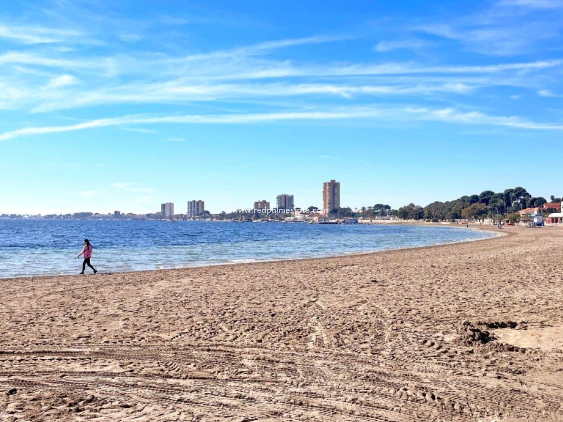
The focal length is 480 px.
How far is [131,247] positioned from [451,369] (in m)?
40.1

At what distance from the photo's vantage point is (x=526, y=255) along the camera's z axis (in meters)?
27.6

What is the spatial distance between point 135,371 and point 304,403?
99.4 inches

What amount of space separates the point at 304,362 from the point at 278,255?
2667 cm

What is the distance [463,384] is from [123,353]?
4917mm

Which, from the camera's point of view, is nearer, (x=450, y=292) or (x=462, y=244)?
(x=450, y=292)

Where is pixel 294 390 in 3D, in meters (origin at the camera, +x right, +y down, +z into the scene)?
(0.16, 2.16, 5.73)

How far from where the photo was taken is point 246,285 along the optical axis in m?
16.0

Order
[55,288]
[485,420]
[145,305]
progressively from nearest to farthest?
[485,420] → [145,305] → [55,288]

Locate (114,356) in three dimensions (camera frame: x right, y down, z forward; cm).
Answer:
(-251, 220, 718)

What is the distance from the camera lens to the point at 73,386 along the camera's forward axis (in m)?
5.91

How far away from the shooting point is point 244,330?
29.3 ft

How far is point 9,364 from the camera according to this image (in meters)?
6.74

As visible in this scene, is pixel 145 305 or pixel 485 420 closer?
pixel 485 420

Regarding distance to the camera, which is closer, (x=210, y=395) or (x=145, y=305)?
(x=210, y=395)

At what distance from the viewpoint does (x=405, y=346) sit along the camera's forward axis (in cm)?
766

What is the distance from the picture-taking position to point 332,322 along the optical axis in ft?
31.6

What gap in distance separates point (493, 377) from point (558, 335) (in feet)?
9.28

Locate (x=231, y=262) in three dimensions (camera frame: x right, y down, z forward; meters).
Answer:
(-2.83, 2.92, 26.72)

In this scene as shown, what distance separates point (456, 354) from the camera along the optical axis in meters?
7.14

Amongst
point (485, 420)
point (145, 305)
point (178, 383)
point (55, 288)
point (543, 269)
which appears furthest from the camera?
point (543, 269)

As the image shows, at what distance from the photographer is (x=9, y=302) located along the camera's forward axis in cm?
1248

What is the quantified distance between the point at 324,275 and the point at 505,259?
11924 mm
